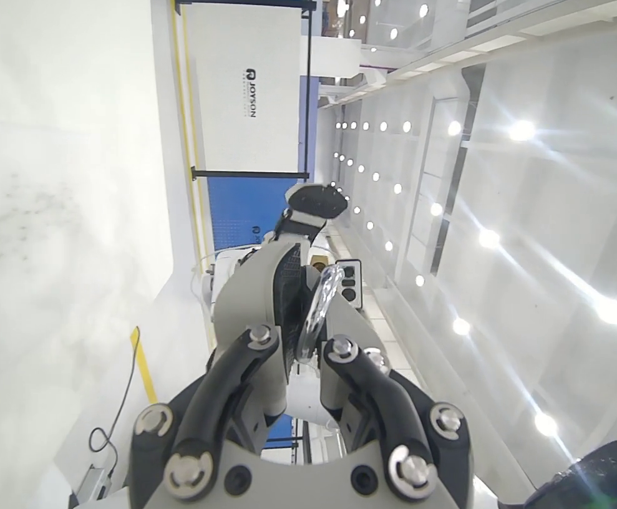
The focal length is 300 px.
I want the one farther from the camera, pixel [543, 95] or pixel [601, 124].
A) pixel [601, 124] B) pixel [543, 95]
B) pixel [543, 95]
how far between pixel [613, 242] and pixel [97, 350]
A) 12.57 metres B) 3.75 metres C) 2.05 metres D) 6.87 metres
D) 6.87 metres
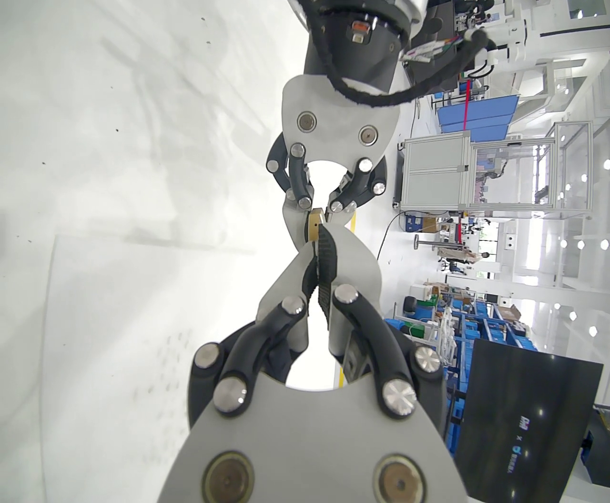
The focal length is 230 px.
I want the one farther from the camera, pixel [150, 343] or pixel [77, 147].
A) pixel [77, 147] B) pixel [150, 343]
B) pixel [150, 343]
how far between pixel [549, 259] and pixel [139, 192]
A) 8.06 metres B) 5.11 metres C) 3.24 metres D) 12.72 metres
A) 8.06 metres
